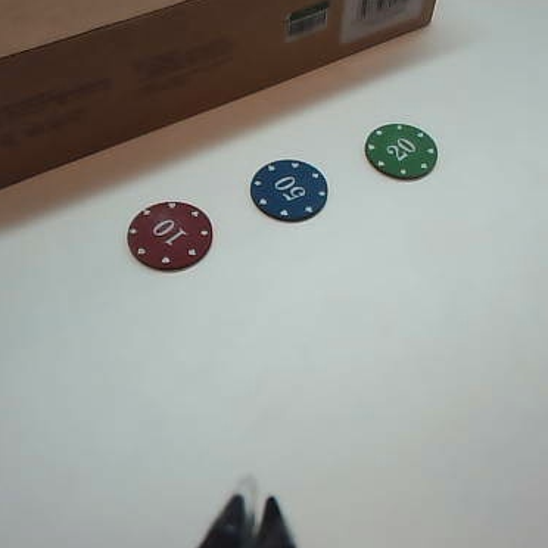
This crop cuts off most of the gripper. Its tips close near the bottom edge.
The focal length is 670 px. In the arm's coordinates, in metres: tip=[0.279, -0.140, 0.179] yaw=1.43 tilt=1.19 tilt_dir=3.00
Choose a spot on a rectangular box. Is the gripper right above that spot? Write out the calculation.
Rectangular box: at (156, 34)
Spot straight below the gripper: below the image
Error right in the image ≈ -0.068 m
Error up in the image ≈ 0.243 m
Image right, in the arm's axes = (cos(yaw), sin(yaw)) = (cos(1.43), sin(1.43)) = (0.140, 0.990)
Image up, in the arm's axes = (-sin(yaw), cos(yaw)) = (-0.990, 0.140)
Move = error right × image right + error up × image up = -0.068 × (0.140, 0.990) + 0.243 × (-0.990, 0.140) = (-0.250, -0.033) m
Target = tip + move = (0.279, -0.140) + (-0.250, -0.033) = (0.029, -0.173) m
Length of the move = √((-0.250)² + (-0.033)²) = 0.252 m
Lined up (within 0.02 m)? 0.252 ≥ 0.02, so no
